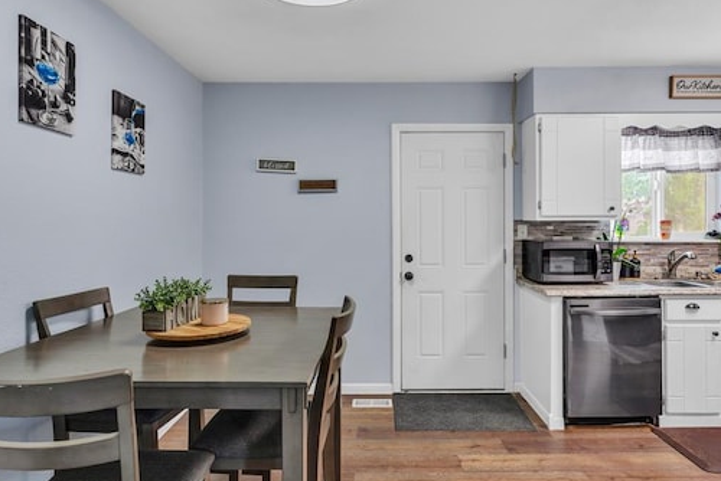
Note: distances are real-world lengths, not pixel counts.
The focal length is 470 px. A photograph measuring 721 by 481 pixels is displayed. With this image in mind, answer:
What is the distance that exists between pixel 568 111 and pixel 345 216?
1838mm

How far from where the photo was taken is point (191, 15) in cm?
252

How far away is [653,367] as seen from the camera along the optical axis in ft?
10.0

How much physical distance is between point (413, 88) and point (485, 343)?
211cm

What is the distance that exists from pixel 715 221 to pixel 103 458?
422 centimetres

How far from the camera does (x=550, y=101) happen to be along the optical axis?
331 centimetres

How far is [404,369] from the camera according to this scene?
12.4ft

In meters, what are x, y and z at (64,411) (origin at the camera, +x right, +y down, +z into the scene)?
(-0.64, 0.37, 1.05)

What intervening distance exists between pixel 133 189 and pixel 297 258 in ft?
4.56

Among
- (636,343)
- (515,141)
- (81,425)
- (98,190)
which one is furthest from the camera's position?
(515,141)

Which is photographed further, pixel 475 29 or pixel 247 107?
pixel 247 107

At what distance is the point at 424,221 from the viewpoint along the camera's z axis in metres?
3.75

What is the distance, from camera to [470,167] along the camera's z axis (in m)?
3.72

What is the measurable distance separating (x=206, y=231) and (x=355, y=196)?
1219 millimetres

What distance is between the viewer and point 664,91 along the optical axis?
3.29m

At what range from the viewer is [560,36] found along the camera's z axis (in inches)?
108

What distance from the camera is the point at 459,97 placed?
3.69 meters

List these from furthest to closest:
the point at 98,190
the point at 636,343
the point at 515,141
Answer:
the point at 515,141
the point at 636,343
the point at 98,190

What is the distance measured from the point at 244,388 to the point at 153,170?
2.04 meters

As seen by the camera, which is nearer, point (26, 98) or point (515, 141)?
point (26, 98)

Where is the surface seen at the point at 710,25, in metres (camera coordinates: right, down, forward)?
(1.99, -1.22, 2.56)

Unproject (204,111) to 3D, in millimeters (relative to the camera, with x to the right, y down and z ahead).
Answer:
(-1249, -1038, 3777)
